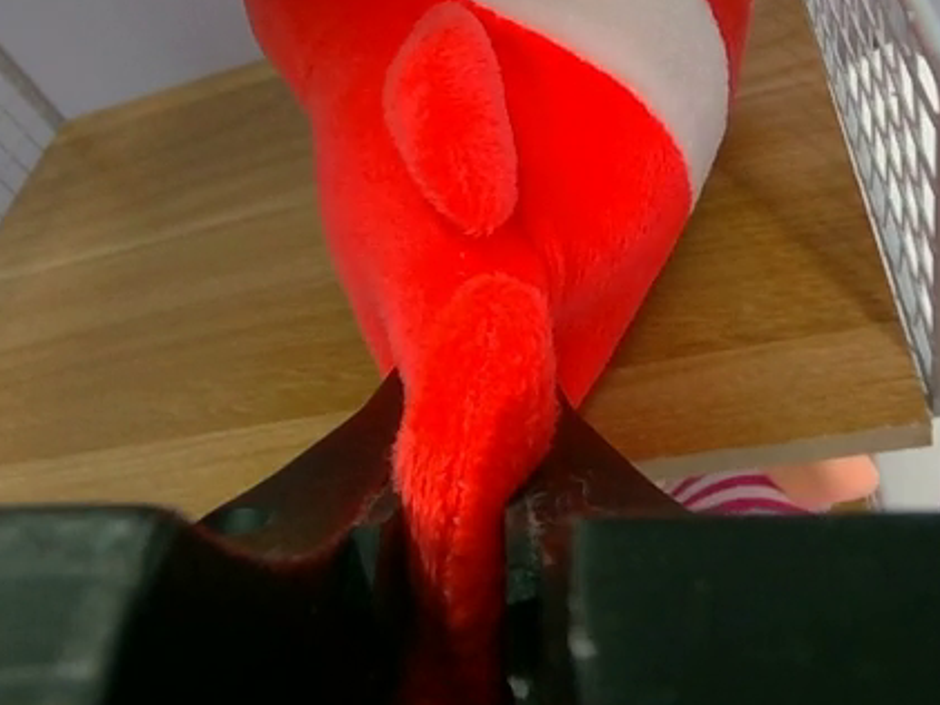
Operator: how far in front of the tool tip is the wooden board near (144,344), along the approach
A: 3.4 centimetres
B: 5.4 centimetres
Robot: B
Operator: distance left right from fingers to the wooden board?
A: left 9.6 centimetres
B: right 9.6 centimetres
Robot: A
